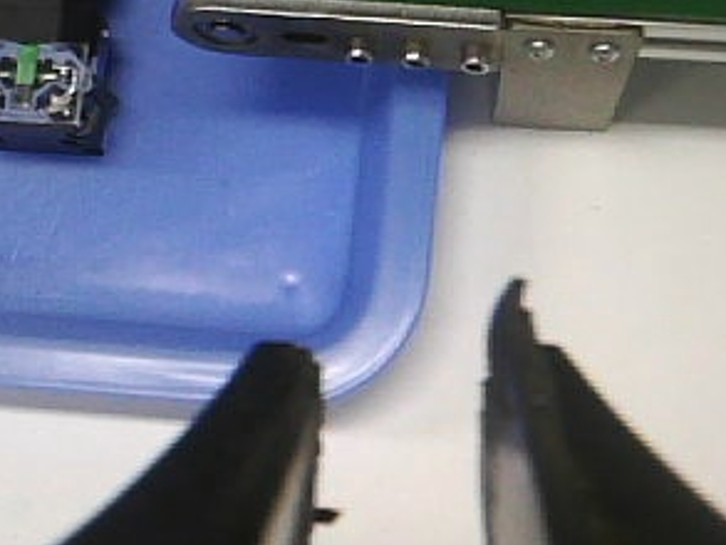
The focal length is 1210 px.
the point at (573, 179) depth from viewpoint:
34.2 cm
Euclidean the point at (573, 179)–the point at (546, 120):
1.9 cm
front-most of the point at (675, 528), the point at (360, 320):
the point at (675, 528)
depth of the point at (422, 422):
32.8 cm
